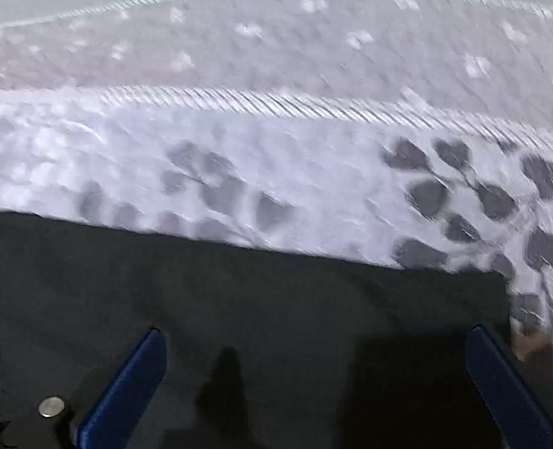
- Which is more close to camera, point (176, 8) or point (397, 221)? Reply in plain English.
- Point (397, 221).
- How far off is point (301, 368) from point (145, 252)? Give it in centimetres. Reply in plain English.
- Just about 9.1 cm.
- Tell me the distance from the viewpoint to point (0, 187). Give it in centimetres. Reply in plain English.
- 25.1 cm or so.
